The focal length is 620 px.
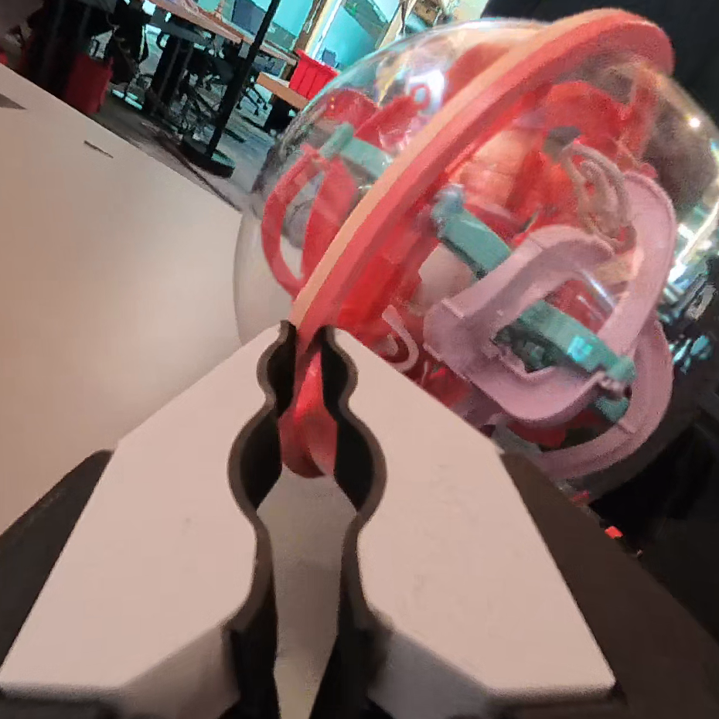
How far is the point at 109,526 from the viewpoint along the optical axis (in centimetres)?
7.8

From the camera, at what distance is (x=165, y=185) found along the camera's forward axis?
77.4 centimetres

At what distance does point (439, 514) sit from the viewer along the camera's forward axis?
0.274 ft

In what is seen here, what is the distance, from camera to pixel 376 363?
11.8cm

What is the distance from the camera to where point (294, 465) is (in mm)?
158

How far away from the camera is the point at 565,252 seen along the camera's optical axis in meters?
0.149

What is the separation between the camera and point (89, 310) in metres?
0.427

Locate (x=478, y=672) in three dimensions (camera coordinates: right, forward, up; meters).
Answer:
(0.012, 0.064, -0.033)

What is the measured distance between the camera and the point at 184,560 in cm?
7.4

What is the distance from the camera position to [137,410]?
36.0 cm
